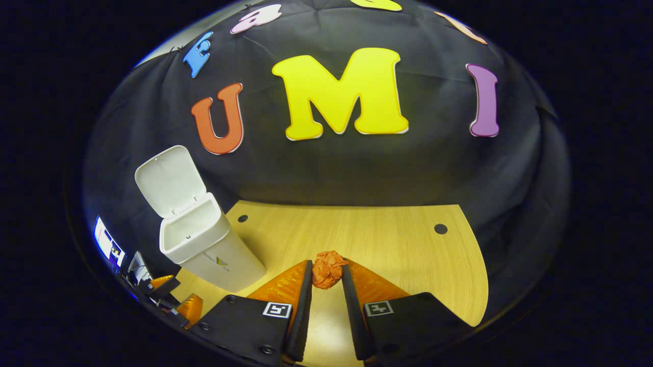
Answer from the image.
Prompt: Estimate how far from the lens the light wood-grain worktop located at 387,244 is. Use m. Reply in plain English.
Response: Relative to the camera, the light wood-grain worktop located at 387,244 sits at a depth of 0.481 m.

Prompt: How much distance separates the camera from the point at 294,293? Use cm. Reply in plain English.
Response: The depth of the point at 294,293 is 8.4 cm.

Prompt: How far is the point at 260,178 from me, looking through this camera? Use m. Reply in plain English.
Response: The z-distance from the camera to the point at 260,178 is 0.598 m.

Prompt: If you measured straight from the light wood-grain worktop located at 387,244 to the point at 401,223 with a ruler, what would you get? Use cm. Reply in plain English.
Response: In the real scene, the light wood-grain worktop located at 387,244 and the point at 401,223 are separated by 11.7 cm, point to point.

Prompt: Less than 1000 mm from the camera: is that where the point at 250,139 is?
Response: Yes

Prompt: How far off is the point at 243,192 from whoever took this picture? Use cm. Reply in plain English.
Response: In this image, the depth of the point at 243,192 is roughly 67.9 cm.

